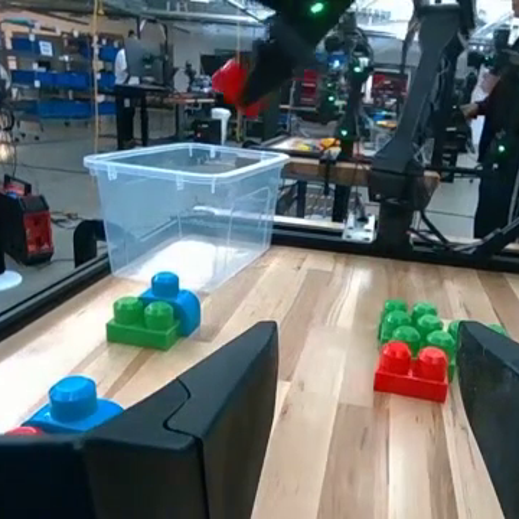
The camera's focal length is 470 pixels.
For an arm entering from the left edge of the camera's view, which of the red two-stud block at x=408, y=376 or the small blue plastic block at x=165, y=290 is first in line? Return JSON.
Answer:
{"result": "the small blue plastic block"}
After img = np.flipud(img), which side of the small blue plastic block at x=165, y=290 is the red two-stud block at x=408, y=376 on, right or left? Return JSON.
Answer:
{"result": "right"}
